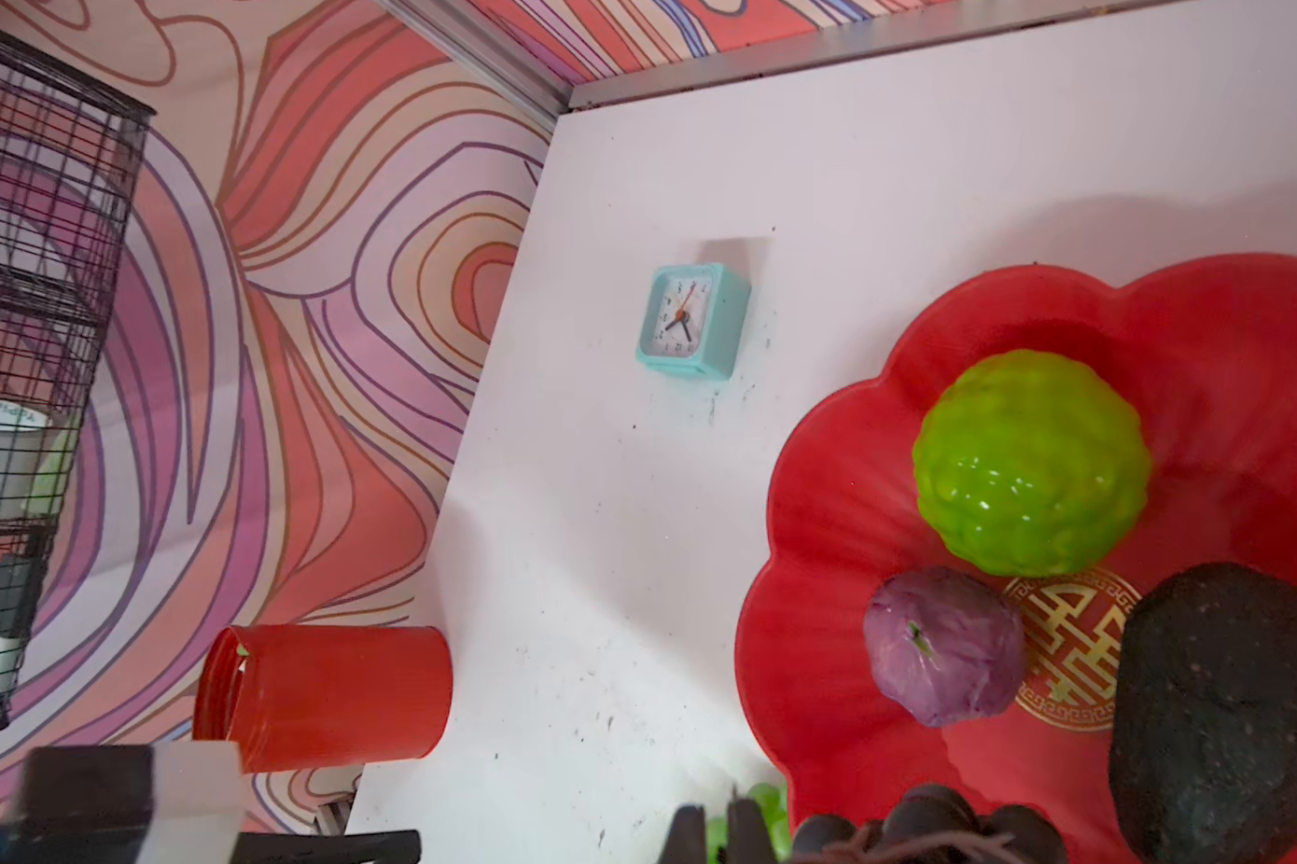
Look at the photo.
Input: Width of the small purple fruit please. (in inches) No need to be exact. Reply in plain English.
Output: About 2 inches across.
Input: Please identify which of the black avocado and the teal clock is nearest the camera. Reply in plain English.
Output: The black avocado, by the look of it.
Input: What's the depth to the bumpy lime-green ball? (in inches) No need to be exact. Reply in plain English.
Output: The bumpy lime-green ball sits about 8 inches away.
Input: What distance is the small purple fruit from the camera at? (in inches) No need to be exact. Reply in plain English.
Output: 9 inches from the camera.
